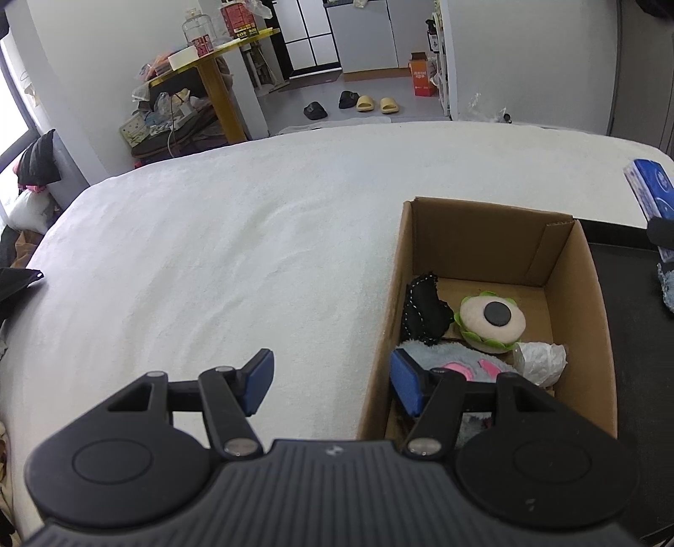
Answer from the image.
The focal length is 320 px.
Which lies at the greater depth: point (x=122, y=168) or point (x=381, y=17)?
Point (x=381, y=17).
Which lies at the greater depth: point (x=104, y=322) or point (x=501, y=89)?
Point (x=501, y=89).
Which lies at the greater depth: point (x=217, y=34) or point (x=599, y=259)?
Point (x=217, y=34).
